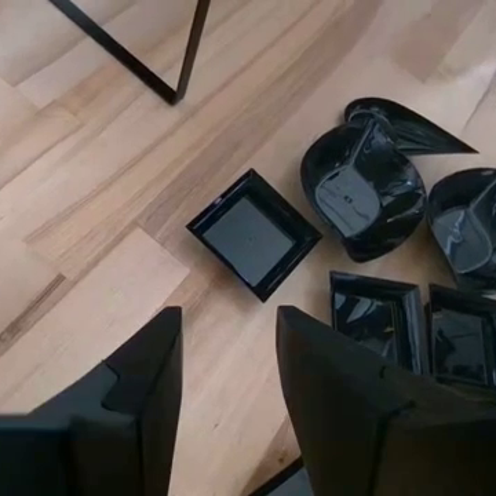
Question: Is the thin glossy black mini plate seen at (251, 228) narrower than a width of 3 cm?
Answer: No

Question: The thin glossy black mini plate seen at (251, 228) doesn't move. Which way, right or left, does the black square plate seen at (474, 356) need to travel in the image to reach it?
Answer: Left

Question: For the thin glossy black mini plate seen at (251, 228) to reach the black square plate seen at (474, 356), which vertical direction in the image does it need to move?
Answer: Down

